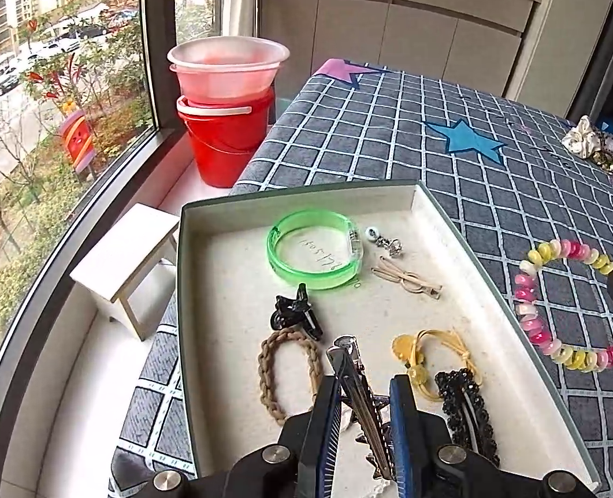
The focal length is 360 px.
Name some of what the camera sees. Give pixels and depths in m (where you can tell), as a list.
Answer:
- black beaded clip (470, 408): 0.183 m
- red bucket (224, 112): 1.036 m
- yellow hair tie (429, 355)
- green bangle (314, 258)
- metal hair clip (359, 396): 0.120 m
- braided band (276, 368)

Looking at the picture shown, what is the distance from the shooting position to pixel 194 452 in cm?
14.7

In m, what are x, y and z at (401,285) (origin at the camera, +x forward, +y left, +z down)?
(0.263, -0.072, 0.027)

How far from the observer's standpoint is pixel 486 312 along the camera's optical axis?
232mm

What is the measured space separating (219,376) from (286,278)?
85 mm

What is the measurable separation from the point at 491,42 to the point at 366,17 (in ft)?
1.761

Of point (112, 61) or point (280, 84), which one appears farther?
point (280, 84)

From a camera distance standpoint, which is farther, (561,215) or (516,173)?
(516,173)

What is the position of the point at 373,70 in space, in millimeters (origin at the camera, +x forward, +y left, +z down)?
(656, -121, -369)

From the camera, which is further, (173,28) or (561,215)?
(173,28)

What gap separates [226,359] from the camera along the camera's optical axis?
0.218 metres

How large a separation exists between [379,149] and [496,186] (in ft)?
0.486

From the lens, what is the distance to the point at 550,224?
337 millimetres

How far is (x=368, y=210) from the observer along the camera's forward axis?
0.319m

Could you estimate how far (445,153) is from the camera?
16.50 inches

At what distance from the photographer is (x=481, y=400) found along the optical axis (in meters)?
0.187

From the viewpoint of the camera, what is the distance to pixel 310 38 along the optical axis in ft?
4.493

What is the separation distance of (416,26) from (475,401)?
151.1 cm
